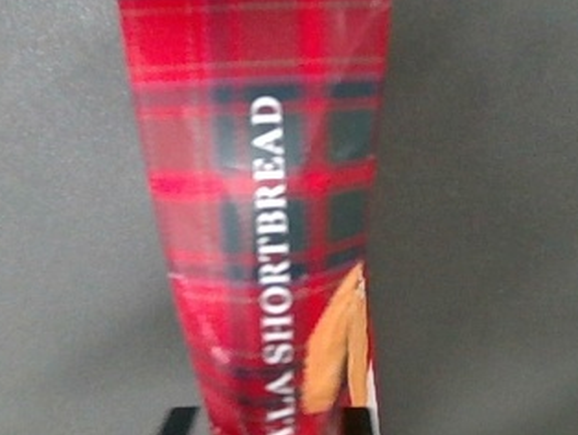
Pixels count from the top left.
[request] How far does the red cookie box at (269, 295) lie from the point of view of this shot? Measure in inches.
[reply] around 4.3 in
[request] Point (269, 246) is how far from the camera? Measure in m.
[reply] around 0.105 m
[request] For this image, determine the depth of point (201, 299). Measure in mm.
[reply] around 113 mm
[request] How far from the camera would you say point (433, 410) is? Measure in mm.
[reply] around 243 mm
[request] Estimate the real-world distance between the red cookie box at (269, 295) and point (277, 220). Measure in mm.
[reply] around 12 mm
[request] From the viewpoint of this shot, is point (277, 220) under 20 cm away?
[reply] yes
